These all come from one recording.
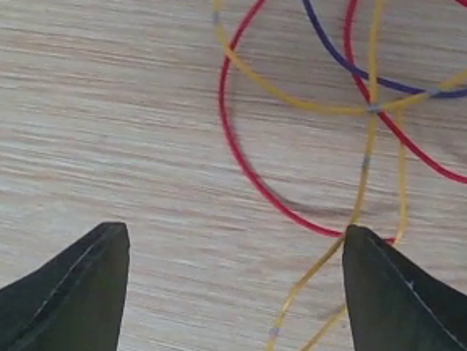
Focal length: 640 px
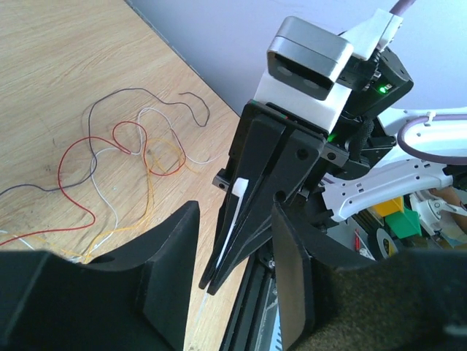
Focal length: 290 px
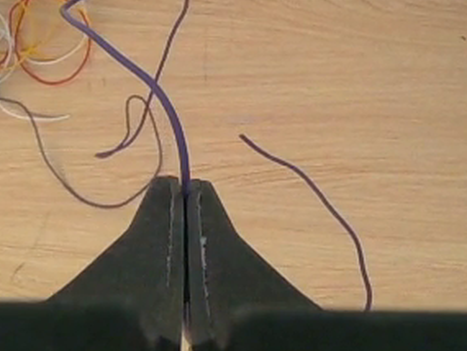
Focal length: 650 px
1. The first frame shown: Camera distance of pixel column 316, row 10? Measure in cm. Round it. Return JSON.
{"result_cm": 18}
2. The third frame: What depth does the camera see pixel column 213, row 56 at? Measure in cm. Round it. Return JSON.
{"result_cm": 56}
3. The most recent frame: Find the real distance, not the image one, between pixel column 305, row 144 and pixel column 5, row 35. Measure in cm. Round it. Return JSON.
{"result_cm": 29}
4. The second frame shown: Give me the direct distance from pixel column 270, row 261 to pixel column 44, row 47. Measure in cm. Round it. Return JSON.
{"result_cm": 55}
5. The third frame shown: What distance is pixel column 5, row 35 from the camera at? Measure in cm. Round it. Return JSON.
{"result_cm": 56}
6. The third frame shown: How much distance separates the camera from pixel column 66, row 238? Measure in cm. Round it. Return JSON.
{"result_cm": 50}
